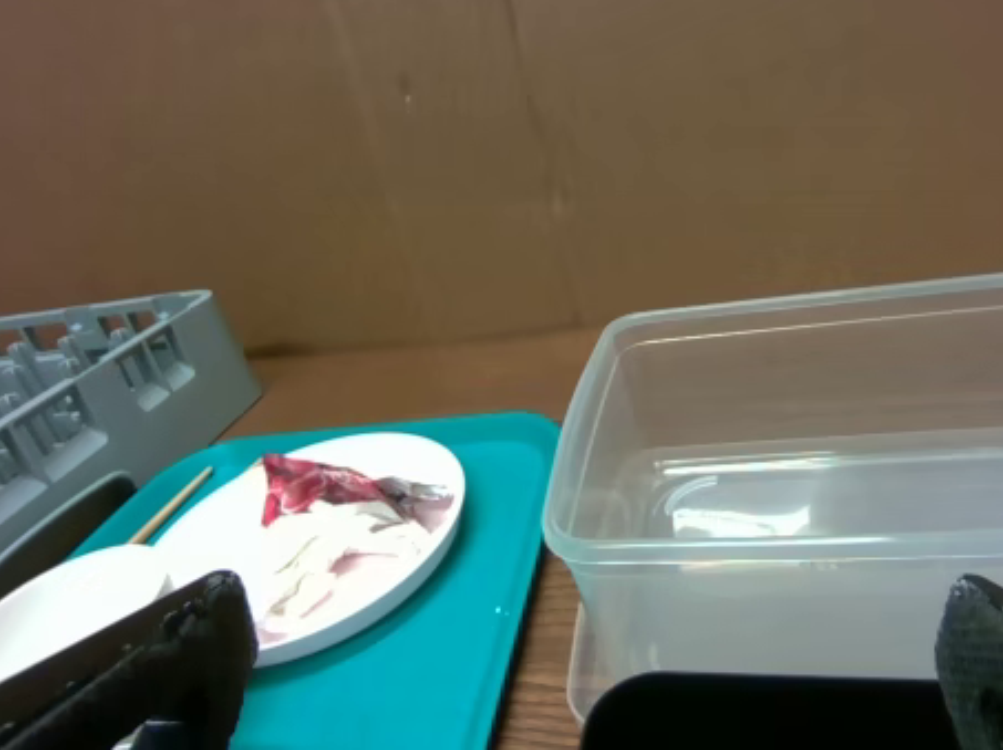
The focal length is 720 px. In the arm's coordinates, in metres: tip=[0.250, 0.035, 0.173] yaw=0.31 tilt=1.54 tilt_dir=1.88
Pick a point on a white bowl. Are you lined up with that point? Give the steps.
White bowl: at (94, 591)
Where the gripper would land if lowered vertically: below the picture
Offset right in the picture ≈ -0.231 m
Offset up in the picture ≈ 0.152 m
Picture right, in the arm's axes = (cos(yaw), sin(yaw)) = (cos(0.31), sin(0.31)) = (0.952, 0.305)
Picture up, in the arm's axes = (-sin(yaw), cos(yaw)) = (-0.305, 0.952)
Move = offset right × picture right + offset up × picture up = -0.231 × (0.952, 0.305) + 0.152 × (-0.305, 0.952) = (-0.266, 0.074) m
Goal = tip + move = (0.250, 0.035) + (-0.266, 0.074) = (-0.016, 0.109) m
Length of the move = √((-0.266)² + 0.074²) = 0.276 m
Lined up (within 0.02 m)? 0.276 ≥ 0.02, so no
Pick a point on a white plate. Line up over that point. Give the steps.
White plate: at (211, 540)
Where the gripper would land if lowered vertically: below the picture
Offset right in the picture ≈ -0.266 m
Offset up in the picture ≈ 0.267 m
Picture right, in the arm's axes = (cos(yaw), sin(yaw)) = (cos(0.31), sin(0.31)) = (0.952, 0.305)
Picture up, in the arm's axes = (-sin(yaw), cos(yaw)) = (-0.305, 0.952)
Move = offset right × picture right + offset up × picture up = -0.266 × (0.952, 0.305) + 0.267 × (-0.305, 0.952) = (-0.335, 0.173) m
Goal = tip + move = (0.250, 0.035) + (-0.335, 0.173) = (-0.085, 0.208) m
Length of the move = √((-0.335)² + 0.173²) = 0.377 m
Lined up before moving (within 0.02 m)? 0.377 ≥ 0.02, so no
